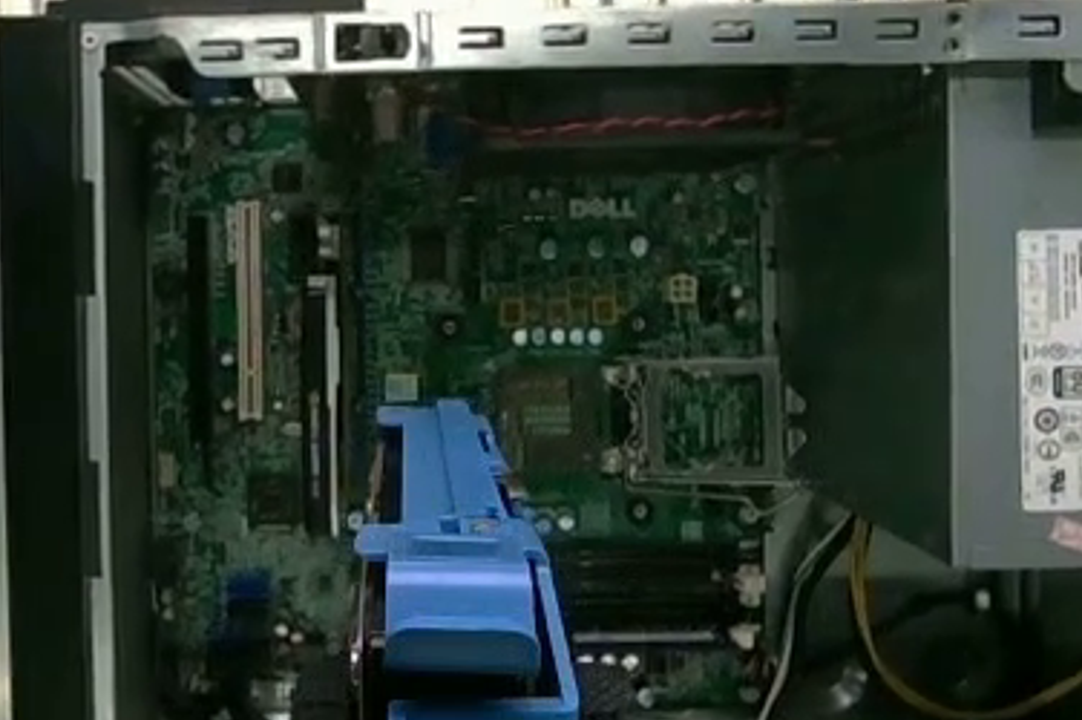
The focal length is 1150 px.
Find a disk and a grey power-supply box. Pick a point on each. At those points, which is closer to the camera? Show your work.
Disk: pixel (458, 681), depth ≈ 12.9 cm
Grey power-supply box: pixel (1066, 318), depth ≈ 31.3 cm
Depths: 12.9 < 31.3
Answer: disk
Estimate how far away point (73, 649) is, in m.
0.305
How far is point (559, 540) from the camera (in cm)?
45.8
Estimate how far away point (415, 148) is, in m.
0.460
